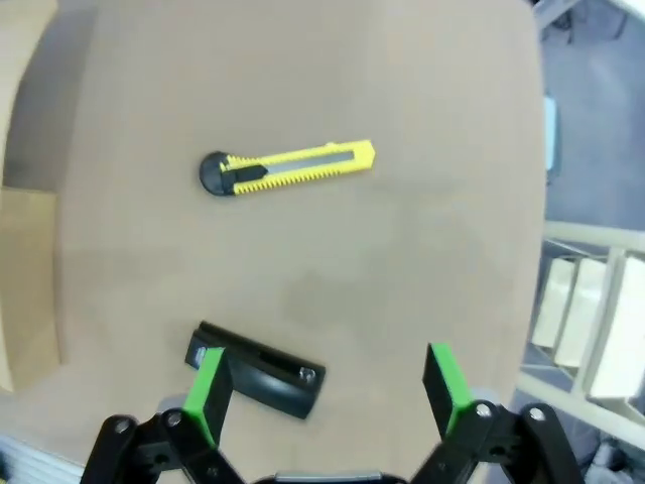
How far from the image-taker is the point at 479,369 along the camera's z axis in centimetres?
32.9

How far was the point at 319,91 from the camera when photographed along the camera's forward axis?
11.92 inches

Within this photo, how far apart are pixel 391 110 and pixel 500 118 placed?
11.2 centimetres

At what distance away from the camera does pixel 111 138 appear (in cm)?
29.5

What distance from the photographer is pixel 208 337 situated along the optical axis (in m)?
0.287

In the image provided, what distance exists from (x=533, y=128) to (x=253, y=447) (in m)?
0.426

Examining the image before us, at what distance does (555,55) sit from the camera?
120.4 centimetres

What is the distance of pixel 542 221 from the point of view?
12.75 inches

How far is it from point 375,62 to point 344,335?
9.82 inches

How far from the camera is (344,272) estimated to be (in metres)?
0.314

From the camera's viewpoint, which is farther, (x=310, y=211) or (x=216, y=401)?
(x=310, y=211)

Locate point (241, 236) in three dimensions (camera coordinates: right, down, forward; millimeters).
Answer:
(-70, -10, 308)

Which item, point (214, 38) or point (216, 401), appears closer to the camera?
point (216, 401)

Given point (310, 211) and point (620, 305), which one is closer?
point (310, 211)

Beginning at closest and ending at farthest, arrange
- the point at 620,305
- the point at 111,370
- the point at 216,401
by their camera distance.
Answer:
1. the point at 216,401
2. the point at 111,370
3. the point at 620,305

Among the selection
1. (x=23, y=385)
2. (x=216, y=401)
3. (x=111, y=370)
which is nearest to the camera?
(x=216, y=401)

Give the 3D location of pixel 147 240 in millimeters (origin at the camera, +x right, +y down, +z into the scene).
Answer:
(-157, -7, 303)

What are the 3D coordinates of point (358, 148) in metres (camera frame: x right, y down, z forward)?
(0.029, -0.084, 0.301)

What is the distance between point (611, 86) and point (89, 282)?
2010 millimetres

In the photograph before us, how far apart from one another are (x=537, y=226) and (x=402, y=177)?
151mm

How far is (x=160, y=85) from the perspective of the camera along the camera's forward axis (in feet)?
0.965

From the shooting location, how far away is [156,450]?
0.275 ft

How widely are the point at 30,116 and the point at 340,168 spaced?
340 mm
